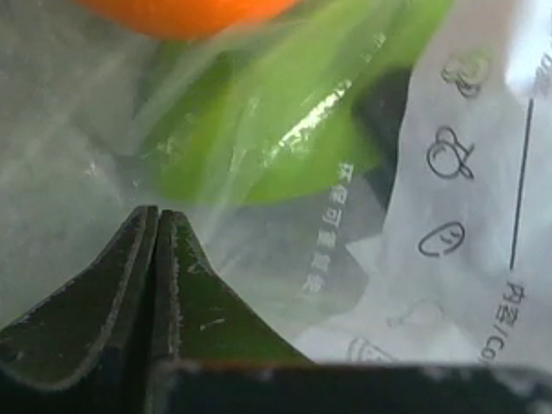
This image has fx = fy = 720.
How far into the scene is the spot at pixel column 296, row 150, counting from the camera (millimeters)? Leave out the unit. 185
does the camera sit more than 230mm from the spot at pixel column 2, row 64 no
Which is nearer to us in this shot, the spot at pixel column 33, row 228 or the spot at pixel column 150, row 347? spot at pixel column 150, row 347
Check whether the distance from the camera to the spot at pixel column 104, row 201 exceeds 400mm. no
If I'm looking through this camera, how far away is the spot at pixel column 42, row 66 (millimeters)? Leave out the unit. 152
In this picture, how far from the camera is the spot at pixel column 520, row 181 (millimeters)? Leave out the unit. 149
